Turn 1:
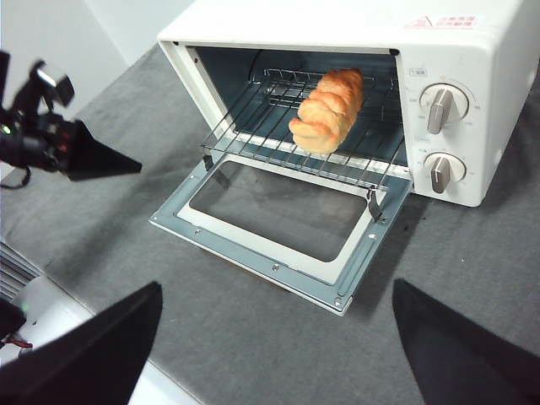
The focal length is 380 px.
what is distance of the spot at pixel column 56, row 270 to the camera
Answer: Its depth is about 557 mm.
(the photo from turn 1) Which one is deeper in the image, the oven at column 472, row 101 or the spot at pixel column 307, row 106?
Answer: The spot at pixel column 307, row 106 is further away.
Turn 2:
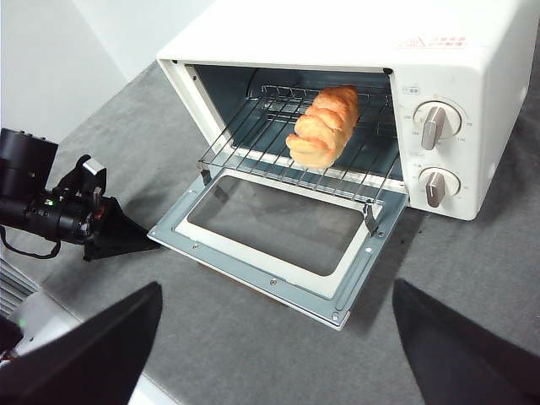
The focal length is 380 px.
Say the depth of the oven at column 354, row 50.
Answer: Somewhere near 318 mm.
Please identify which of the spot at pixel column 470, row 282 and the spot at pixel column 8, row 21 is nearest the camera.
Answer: The spot at pixel column 470, row 282 is in front.
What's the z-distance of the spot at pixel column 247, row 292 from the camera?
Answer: Maybe 443 mm.
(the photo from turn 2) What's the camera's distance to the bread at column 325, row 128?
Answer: The bread at column 325, row 128 sits about 397 mm away.
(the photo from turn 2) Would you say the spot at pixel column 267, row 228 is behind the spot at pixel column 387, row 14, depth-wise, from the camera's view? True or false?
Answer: true
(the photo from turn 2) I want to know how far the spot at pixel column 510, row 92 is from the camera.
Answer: It's 354 mm away.
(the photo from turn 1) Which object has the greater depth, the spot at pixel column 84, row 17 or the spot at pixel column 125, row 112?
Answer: The spot at pixel column 84, row 17 is further.
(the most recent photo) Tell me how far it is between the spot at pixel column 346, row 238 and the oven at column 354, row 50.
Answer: My estimate is 214 mm.
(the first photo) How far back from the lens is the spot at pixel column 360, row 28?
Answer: That's 311 mm.
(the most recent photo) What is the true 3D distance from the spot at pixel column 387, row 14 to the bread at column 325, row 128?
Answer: The distance is about 117 mm.
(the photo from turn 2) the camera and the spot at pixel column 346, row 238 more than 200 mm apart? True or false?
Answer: true
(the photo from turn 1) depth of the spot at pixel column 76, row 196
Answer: Around 659 mm.
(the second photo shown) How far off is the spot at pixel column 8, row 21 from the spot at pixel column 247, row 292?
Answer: About 1371 mm apart.
